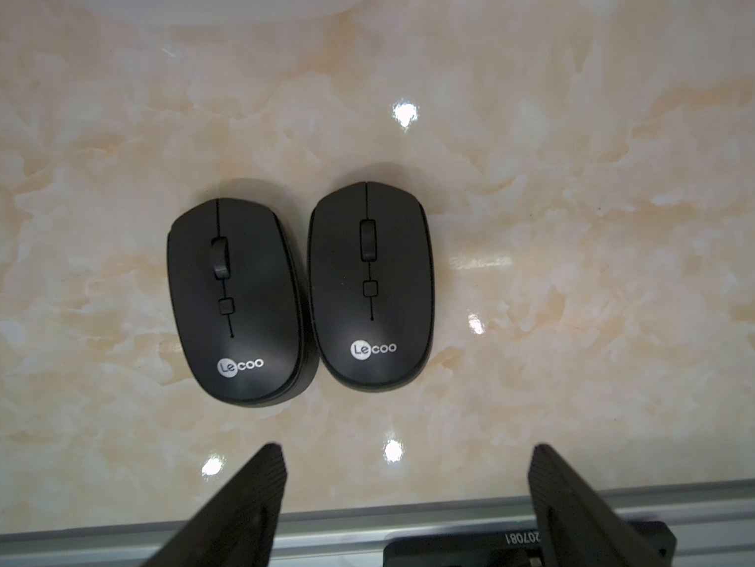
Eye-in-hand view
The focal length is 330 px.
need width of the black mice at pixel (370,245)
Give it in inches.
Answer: 2.2 inches
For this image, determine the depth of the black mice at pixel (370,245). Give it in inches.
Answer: 5.7 inches
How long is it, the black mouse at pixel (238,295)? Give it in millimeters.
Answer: 90 millimeters
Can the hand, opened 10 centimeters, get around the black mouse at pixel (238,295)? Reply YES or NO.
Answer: YES
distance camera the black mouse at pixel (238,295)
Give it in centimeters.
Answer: 14.4 centimeters
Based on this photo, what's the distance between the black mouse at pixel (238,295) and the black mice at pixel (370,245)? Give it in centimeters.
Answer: 6.1 centimeters
